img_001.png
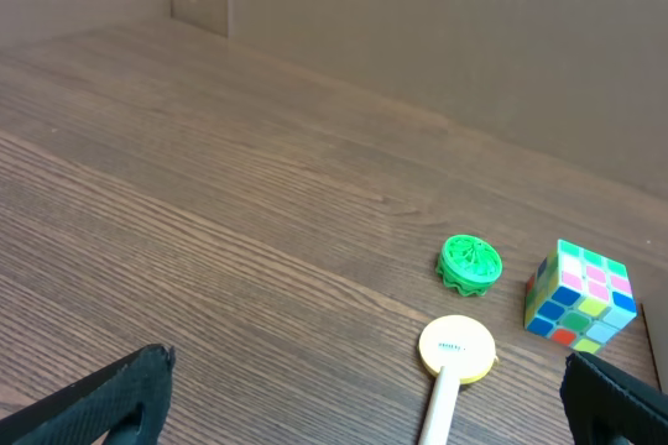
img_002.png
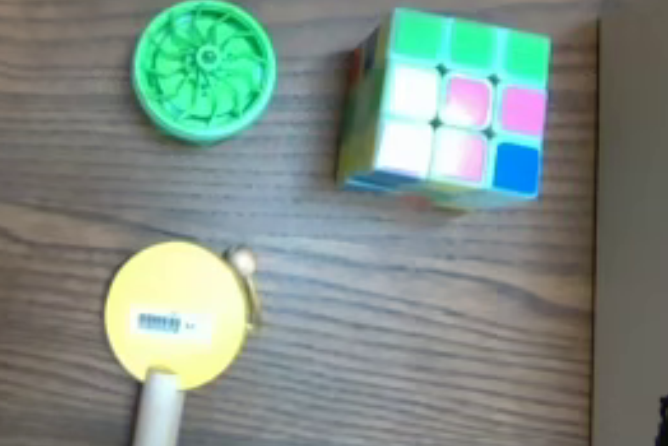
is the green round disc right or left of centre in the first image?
right
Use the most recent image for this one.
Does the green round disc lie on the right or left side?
left
